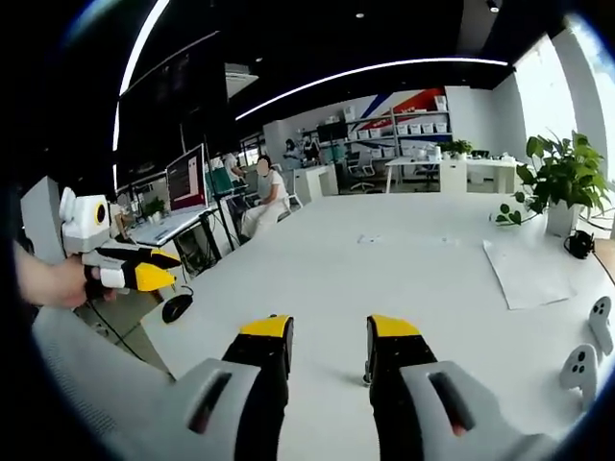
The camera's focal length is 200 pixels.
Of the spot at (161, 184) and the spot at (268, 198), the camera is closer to the spot at (268, 198).
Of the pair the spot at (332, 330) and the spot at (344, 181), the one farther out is the spot at (344, 181).
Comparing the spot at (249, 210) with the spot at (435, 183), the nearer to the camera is the spot at (249, 210).
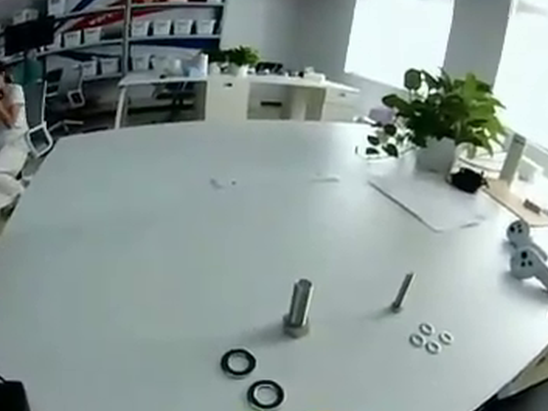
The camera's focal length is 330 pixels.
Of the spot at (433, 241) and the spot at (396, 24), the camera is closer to the spot at (433, 241).
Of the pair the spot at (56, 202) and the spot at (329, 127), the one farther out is the spot at (329, 127).
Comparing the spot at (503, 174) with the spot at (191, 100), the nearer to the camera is the spot at (503, 174).
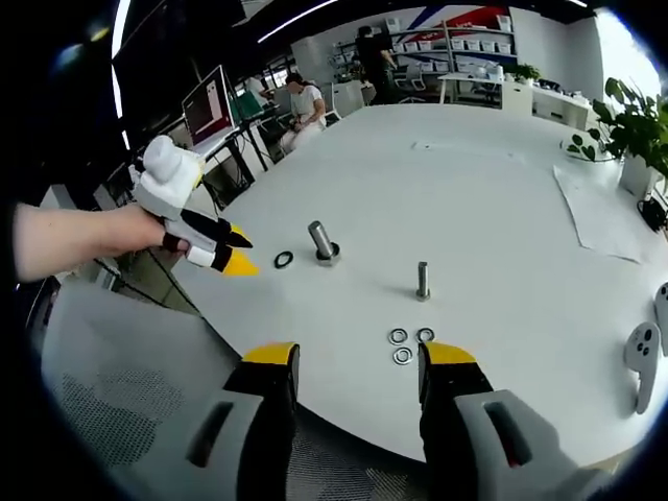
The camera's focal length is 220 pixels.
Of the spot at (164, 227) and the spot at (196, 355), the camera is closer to the spot at (164, 227).
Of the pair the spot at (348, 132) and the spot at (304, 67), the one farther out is the spot at (304, 67).
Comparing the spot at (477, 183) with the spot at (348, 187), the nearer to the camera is the spot at (477, 183).
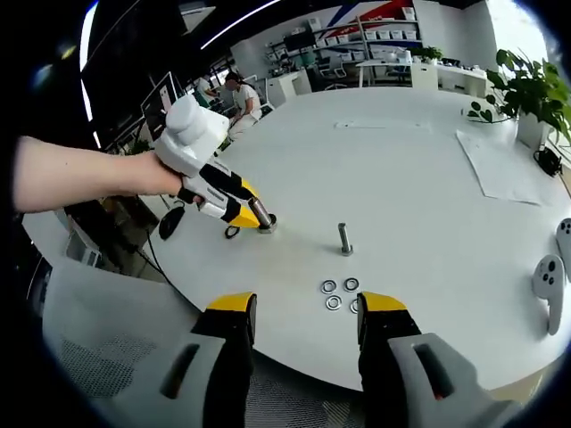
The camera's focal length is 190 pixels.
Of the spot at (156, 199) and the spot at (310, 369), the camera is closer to the spot at (310, 369).
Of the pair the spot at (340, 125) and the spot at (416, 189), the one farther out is the spot at (340, 125).
